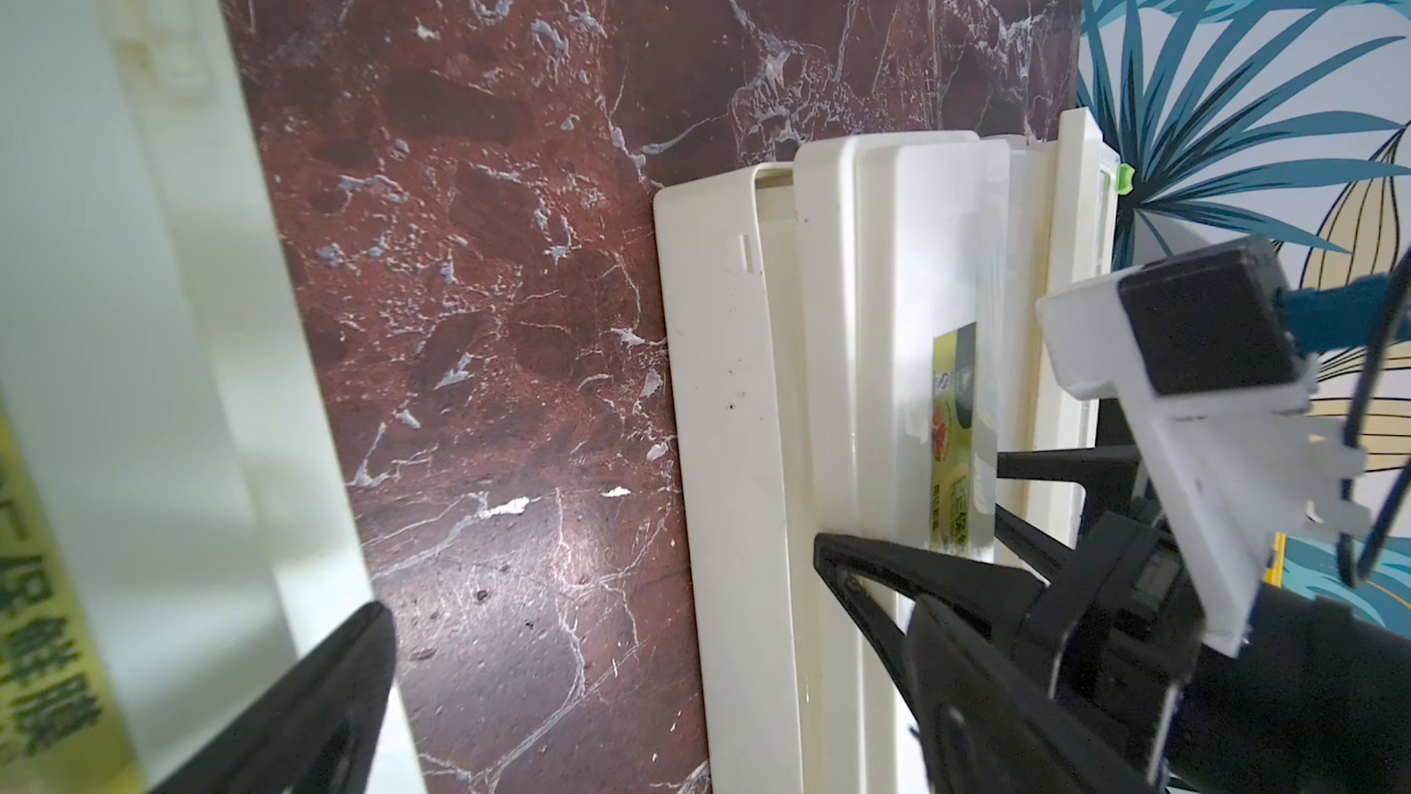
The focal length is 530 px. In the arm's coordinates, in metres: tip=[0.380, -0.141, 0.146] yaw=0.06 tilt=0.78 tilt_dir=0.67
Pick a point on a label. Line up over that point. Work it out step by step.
Label: pixel (959, 343)
Going straight down, the gripper lands at: (425, 454)
Error right in the picture: about 0.152 m
Error up in the picture: about 0.037 m
Picture right, in the arm's axes = (cos(yaw), sin(yaw)) = (cos(0.06), sin(0.06)) = (0.998, 0.060)
Picture up, in the arm's axes = (-sin(yaw), cos(yaw)) = (-0.060, 0.998)
Move = error right * picture right + error up * picture up = 0.152 * (0.998, 0.060) + 0.037 * (-0.060, 0.998) = (0.149, 0.046) m
New position = tip + move = (0.380, -0.141) + (0.149, 0.046) = (0.529, -0.095) m
Length of the move = sqrt(0.149^2 + 0.046^2) = 0.156 m
Lined up before the move (within 0.02 m)? 0.156 >= 0.02, so no
